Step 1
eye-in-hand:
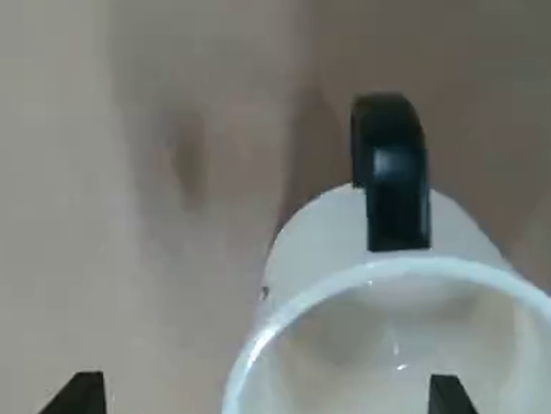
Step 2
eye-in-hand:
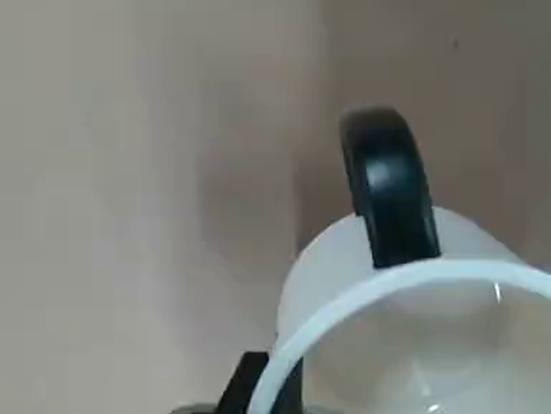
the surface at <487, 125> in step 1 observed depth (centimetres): 20
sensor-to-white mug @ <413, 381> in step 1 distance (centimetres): 21
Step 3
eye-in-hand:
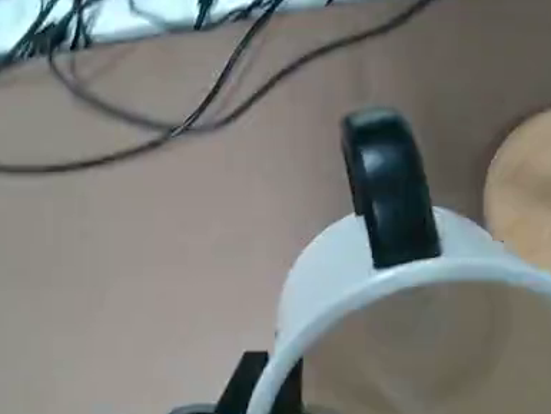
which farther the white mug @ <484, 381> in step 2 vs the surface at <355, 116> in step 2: white mug @ <484, 381> in step 2
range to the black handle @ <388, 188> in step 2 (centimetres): 12
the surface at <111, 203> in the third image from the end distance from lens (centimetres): 21
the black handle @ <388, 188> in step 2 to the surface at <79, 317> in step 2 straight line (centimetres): 18
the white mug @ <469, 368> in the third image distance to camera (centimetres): 19
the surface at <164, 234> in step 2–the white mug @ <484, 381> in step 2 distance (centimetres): 14
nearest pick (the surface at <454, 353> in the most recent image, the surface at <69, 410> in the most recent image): surface at <454, 353> in the most recent image
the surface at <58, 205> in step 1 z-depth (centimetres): 22
